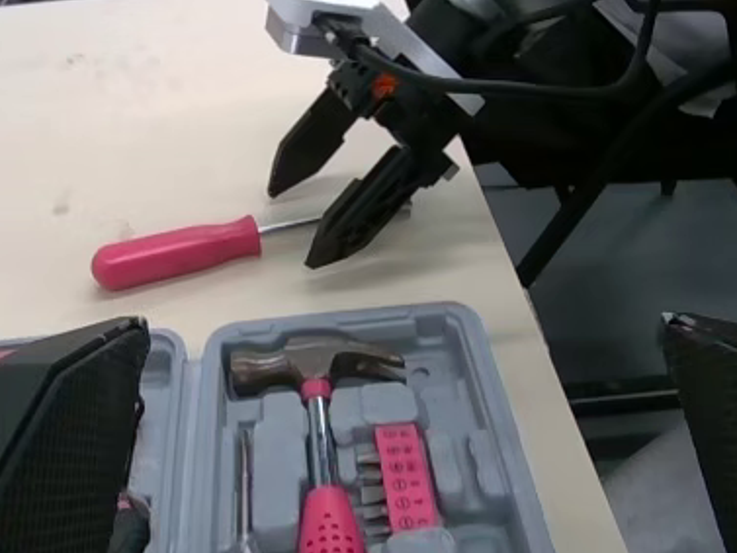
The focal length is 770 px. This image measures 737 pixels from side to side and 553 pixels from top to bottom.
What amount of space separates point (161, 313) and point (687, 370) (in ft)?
1.025

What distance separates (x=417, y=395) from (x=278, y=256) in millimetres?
129

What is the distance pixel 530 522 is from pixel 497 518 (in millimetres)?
13

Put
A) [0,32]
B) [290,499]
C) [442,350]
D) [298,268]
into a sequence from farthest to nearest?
[0,32] → [298,268] → [442,350] → [290,499]

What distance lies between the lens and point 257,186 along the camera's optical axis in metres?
0.454

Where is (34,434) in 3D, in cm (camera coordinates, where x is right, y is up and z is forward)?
(-2.9, -1.4, 6.6)

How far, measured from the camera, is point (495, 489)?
10.57 inches

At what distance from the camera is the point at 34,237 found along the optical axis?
0.431m

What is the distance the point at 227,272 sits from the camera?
0.399 m

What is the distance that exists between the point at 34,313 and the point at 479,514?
0.244 metres

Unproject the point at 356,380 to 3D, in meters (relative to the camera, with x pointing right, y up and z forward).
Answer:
(-0.005, -0.044, 0.326)

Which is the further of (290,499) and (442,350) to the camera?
(442,350)

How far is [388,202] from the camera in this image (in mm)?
381

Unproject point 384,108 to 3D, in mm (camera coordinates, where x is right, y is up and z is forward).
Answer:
(7, 77, 355)

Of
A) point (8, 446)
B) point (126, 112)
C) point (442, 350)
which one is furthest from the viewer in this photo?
point (126, 112)

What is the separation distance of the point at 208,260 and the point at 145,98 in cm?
21.0

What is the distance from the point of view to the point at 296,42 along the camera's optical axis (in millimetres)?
343

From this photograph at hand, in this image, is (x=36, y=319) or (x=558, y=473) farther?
(x=36, y=319)

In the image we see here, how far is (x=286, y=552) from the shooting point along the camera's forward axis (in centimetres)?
26.4

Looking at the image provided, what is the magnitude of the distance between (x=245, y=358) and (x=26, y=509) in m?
0.261

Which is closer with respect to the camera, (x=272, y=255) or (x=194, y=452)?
(x=194, y=452)

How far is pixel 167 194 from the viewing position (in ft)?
1.489

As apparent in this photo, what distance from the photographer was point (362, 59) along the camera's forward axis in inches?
13.22
